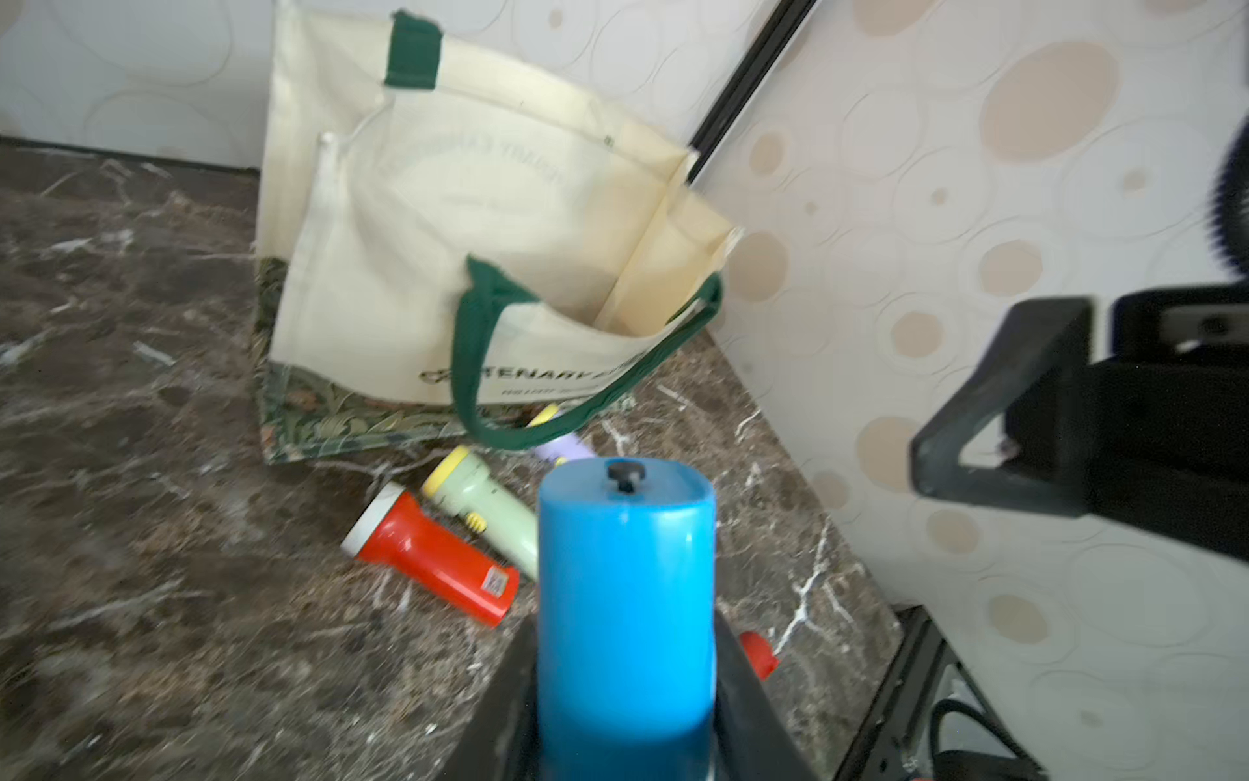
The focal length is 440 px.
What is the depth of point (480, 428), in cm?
25.8
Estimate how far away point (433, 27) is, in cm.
27.3
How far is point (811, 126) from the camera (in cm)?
62.5
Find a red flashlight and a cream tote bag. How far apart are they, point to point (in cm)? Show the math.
Red flashlight: pixel (397, 538), depth ≈ 28.7 cm
Cream tote bag: pixel (496, 234), depth ≈ 40.8 cm
Gap across the image ≈ 22.9 cm
Depth gap = 40.8 − 28.7 = 12.1 cm
Total distance = √(gap across the image² + depth gap²) = √(22.9² + 12.1²) = 25.9 cm
